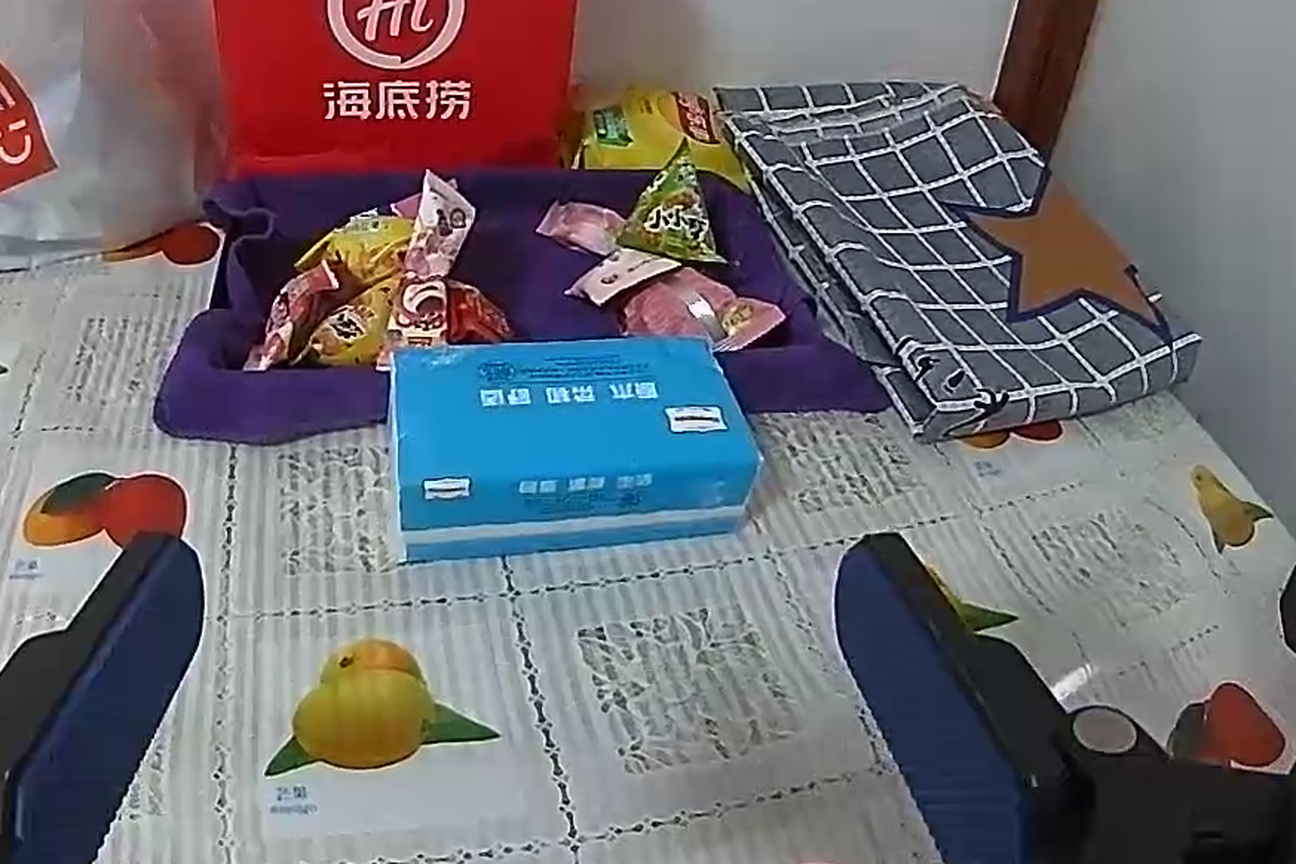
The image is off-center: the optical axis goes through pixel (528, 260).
- Suppose the camera sits at the origin with axes x right, y down, z forward. Where, in centimetres, is the blue tissue pack?
= 2.5, 5.9, 37.2
